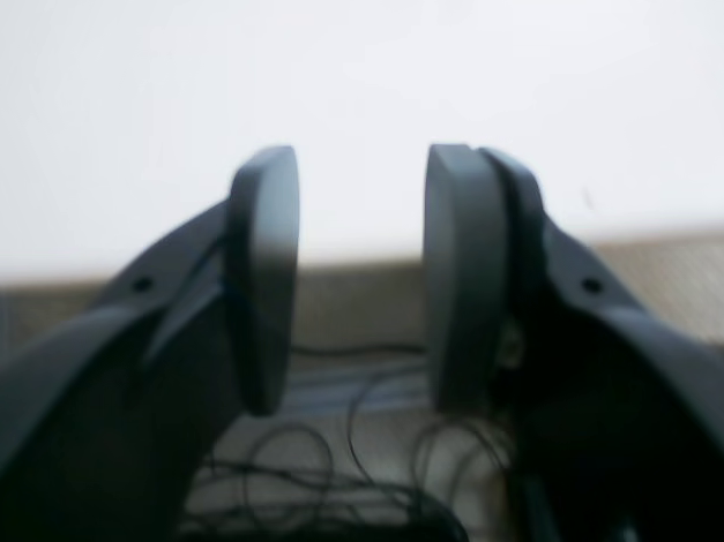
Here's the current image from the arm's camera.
Operator: What distance is point (604, 133) from the camera at? Report lengths in cm. Reply in plain English.
Robot: It's 18.4 cm away.
Operator: please estimate depth for point (349, 173)
Report lengths in cm. Reply in plain English.
Robot: I'd say 18.6 cm.
Operator: Distance to point (360, 525) exceeds distance to point (385, 52) by how much? Report lengths in cm. Reply in plain English.
Robot: Roughly 69.0 cm.
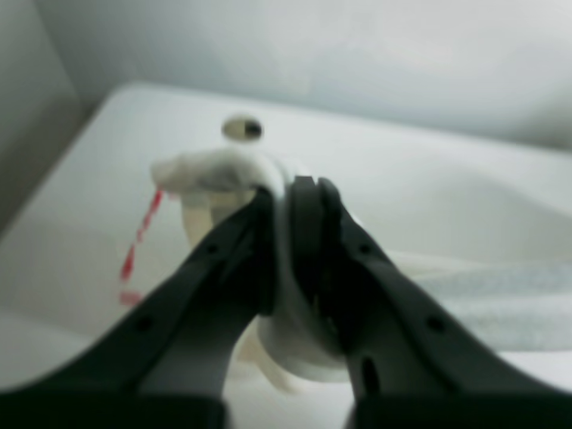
Operator: What distance is point (432, 181) from the camera at? Report lengths in cm. Reply in plain English.
Robot: It's 47.3 cm away.
Operator: please estimate depth for point (264, 409)
Report lengths in cm. Reply in plain English.
Robot: I'd say 29.0 cm.
Operator: Distance to point (447, 207) exceeds distance to point (3, 249) by how much? Report lengths in cm. Reply in plain English.
Robot: Roughly 7.9 cm.
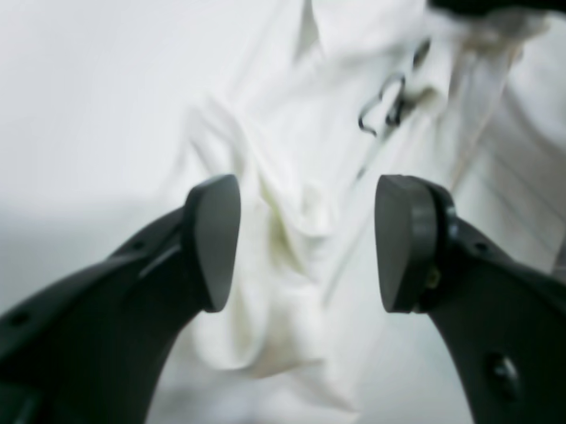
Operator: What distance is point (437, 47) from the camera at? Report lengths in cm. Reply in plain English.
Robot: It's 22.9 cm away.
Operator: please estimate depth for point (263, 367)
Report lengths in cm. Reply in plain English.
Robot: I'd say 20.7 cm.
Operator: Distance to point (279, 221) exceeds distance to point (217, 242) by how much? Report lengths in cm. Reply in plain English.
Robot: Roughly 12.2 cm.
